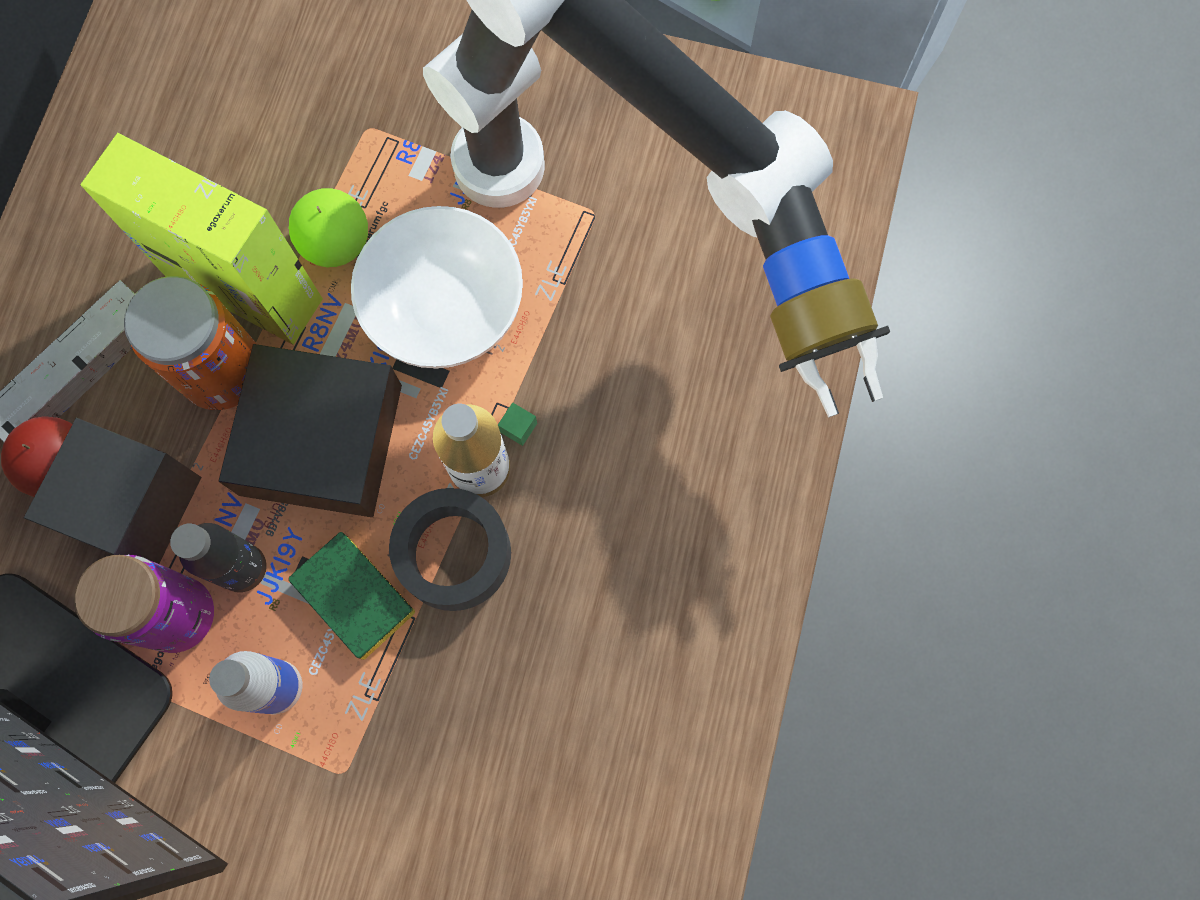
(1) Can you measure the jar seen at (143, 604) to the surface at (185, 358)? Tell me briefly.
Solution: approx 221mm
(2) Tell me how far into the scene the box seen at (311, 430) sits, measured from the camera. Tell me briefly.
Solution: 1101mm or so.
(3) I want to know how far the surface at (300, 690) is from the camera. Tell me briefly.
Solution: The camera is 1100mm from the surface at (300, 690).
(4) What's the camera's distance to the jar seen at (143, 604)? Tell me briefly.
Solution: Close to 975mm.
